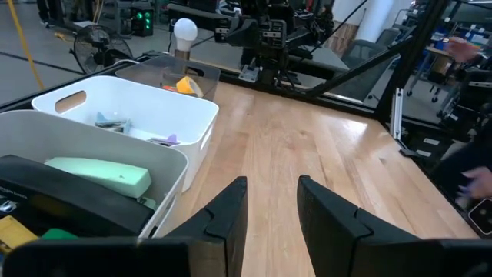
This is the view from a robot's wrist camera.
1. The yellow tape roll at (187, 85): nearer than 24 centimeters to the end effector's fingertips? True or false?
false
